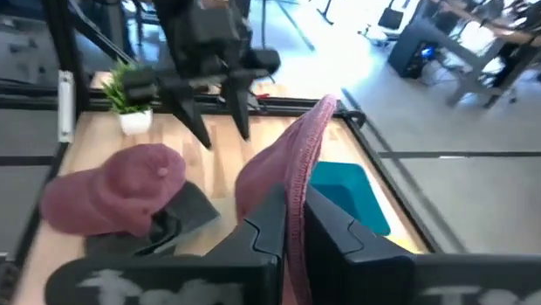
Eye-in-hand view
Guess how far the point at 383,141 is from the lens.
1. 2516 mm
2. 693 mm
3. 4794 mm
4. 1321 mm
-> 1.
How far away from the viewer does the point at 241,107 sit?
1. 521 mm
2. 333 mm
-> 2.
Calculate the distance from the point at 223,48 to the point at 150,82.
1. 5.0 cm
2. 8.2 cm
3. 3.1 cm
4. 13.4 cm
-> 2.
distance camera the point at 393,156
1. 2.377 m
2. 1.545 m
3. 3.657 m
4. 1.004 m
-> 1.
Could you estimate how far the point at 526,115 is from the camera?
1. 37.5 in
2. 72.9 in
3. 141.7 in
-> 3.
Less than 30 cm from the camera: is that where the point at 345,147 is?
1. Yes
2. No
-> 2.
